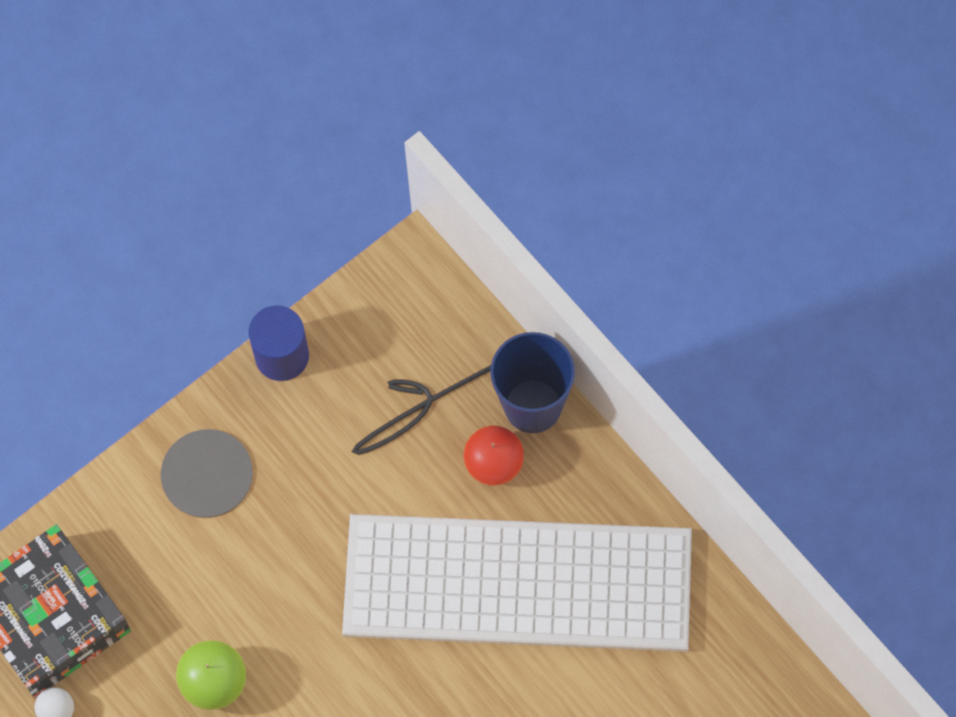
Measured point to point, the coaster near <206, 473> and the ball near <54, 703> are 1 foot apart.
When the point at <768, 409> and the coaster near <206, 473> are compared by distance to the camera, the closer is the coaster near <206, 473>.
Along the camera's viewing axis, the box near <53, 612> is 11 feet out.
